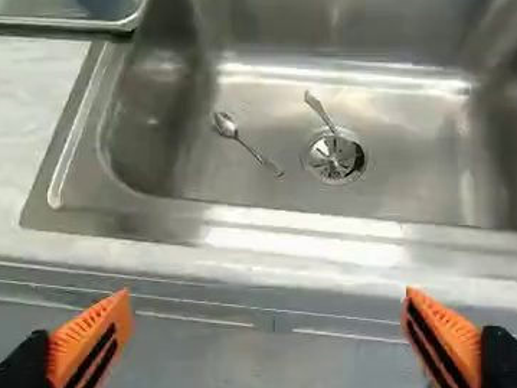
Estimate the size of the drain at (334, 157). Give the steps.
True size ≈ 10.2 cm
Edge pixels: (311, 140), (359, 176)
Size in the image = √((359 - 311)² + (176 - 140)²) = 60 px
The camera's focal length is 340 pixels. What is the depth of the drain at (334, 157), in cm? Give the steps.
Distance from the camera = focal length · true size / size in the image = 340 · 10.2 / 60 = 57.8 cm
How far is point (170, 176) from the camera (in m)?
0.518
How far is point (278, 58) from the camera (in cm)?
60.2
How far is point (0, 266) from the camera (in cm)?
32.6
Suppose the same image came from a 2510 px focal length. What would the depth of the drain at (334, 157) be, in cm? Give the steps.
Distance from the camera = focal length · true size / size in the image = 2510 · 10.2 / 60 = 426.7 cm
